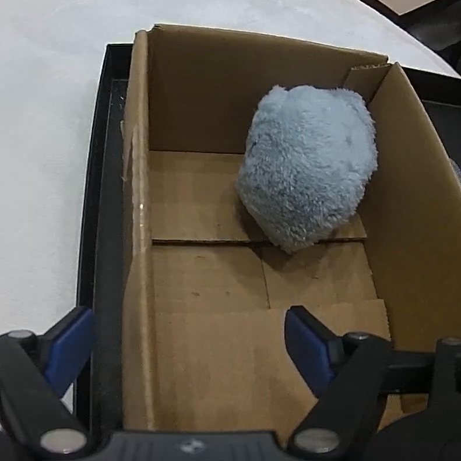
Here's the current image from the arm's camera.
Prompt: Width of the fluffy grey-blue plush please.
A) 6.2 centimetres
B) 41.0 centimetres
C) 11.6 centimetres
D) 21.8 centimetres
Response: A

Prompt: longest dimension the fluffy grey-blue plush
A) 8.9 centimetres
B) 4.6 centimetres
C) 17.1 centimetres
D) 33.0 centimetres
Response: A

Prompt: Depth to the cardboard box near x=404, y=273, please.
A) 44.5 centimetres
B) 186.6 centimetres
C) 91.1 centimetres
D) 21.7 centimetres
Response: D

